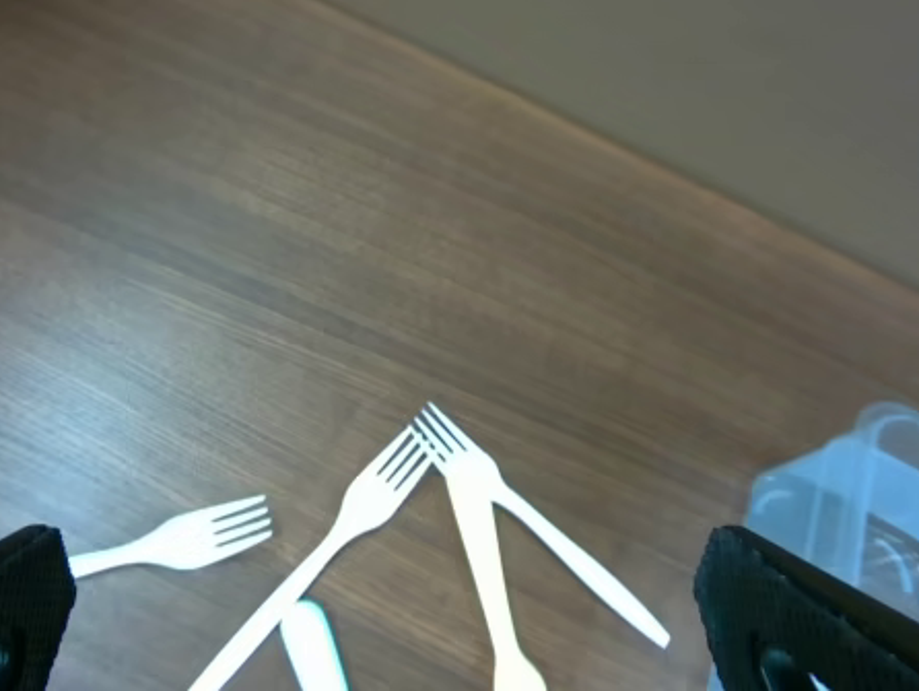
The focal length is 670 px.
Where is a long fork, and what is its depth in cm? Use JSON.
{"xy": [386, 481], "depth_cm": 36.9}
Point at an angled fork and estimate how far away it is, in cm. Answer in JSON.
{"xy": [213, 533], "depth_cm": 34.2}
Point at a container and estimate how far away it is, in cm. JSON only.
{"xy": [905, 506], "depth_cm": 38.1}
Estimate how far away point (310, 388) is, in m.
0.39
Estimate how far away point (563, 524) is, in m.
0.38
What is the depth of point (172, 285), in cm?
40.3
